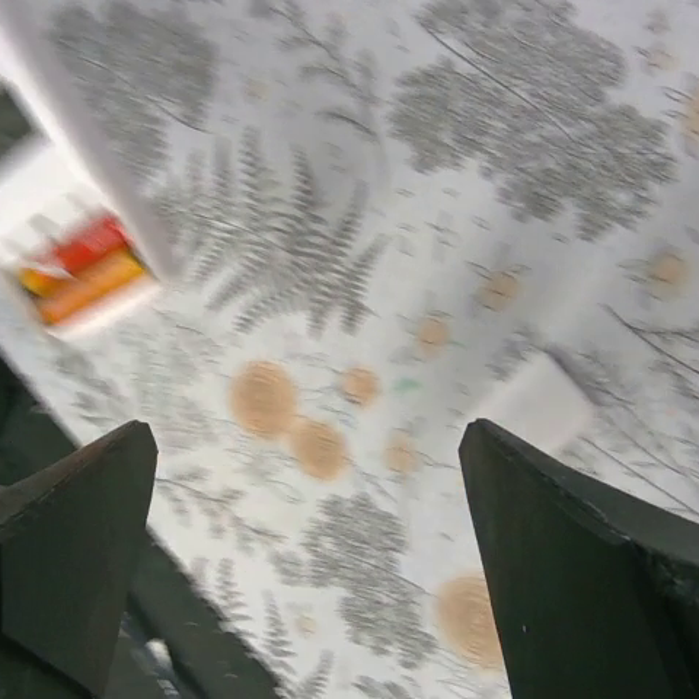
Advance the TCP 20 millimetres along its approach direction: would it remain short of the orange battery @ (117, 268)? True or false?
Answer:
True.
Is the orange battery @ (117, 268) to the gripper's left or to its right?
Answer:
left
